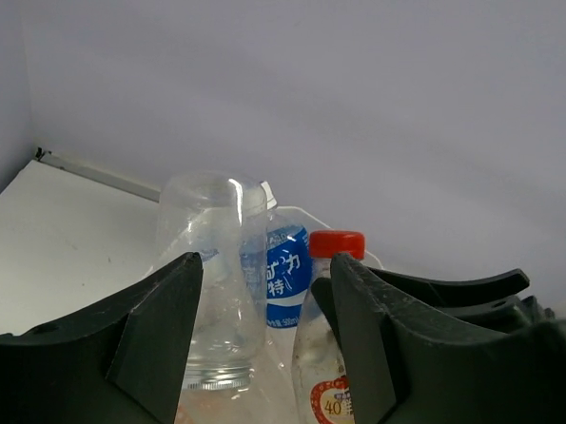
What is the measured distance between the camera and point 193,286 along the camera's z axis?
0.136 metres

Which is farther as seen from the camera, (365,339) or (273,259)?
(273,259)

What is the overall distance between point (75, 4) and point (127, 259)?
0.342m

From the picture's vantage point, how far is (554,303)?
811 mm

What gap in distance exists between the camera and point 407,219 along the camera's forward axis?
666 mm

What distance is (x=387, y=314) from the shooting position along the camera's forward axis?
83 mm

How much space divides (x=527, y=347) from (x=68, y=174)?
0.683 m

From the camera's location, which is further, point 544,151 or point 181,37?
point 544,151

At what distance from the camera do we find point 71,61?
0.510m

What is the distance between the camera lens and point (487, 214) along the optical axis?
0.644 meters

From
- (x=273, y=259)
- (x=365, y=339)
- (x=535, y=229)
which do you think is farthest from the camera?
(x=535, y=229)

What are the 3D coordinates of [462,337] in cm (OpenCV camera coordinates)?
(3.1, 2.2, 6.4)

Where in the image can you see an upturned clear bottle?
(210, 260)

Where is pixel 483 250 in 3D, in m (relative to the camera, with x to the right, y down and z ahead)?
(0.384, 0.074, 0.709)

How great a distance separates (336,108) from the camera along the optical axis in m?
0.530

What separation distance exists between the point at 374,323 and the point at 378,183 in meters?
0.556

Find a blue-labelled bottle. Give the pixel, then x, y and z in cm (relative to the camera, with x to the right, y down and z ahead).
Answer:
(286, 270), at (0.3, 4.7, 29.5)

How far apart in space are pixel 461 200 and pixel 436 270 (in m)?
0.194

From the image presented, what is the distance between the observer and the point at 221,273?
0.308 meters
